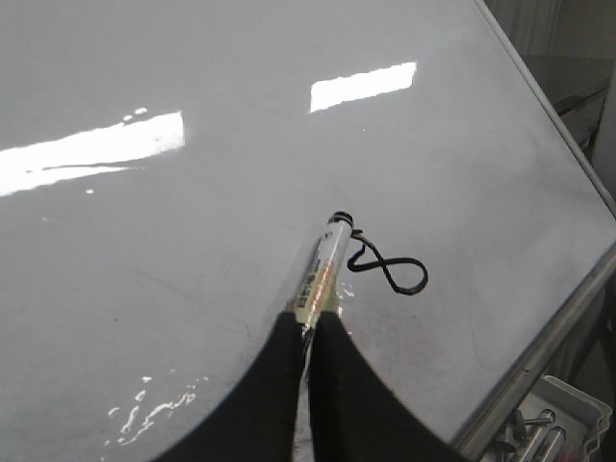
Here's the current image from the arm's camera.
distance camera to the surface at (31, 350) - 18.5 cm
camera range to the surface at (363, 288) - 29.8 cm
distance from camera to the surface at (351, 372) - 8.5 cm
